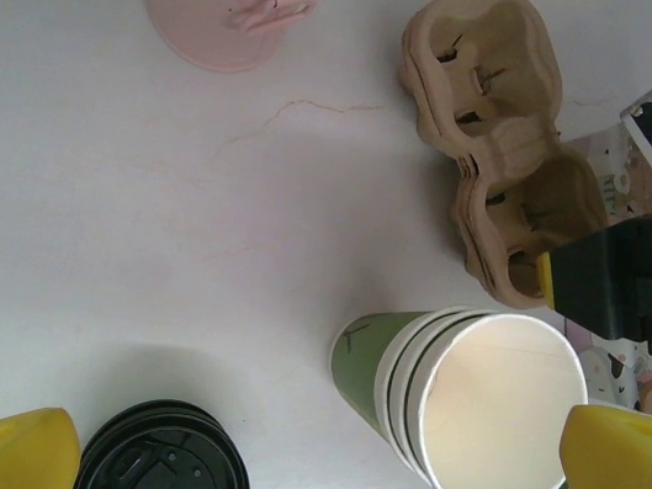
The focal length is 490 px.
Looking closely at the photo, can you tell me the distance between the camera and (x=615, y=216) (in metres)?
0.341

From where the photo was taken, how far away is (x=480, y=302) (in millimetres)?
376

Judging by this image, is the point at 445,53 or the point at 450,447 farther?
the point at 445,53

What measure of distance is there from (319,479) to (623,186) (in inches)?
11.30

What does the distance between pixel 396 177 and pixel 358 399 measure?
6.44 inches

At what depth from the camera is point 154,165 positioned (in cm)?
29.9

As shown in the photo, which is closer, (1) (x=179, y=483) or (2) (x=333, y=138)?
(1) (x=179, y=483)

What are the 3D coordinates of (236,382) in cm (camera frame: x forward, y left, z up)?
(30.8, 5.8, -8.9)

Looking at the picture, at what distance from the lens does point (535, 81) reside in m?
0.340

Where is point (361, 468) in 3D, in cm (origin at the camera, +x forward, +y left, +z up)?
(33.6, -2.5, -15.7)

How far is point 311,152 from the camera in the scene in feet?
1.100

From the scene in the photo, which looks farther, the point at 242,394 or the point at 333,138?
the point at 333,138

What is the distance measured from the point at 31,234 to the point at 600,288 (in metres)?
0.313

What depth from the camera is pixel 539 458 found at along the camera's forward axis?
0.749 feet

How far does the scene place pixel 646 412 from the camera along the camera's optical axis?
32.9 centimetres

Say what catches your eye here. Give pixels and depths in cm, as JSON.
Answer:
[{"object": "pink holder", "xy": [233, 12], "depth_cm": 24.4}]

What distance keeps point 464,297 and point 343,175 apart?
0.432ft

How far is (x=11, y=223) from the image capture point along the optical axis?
0.884 ft
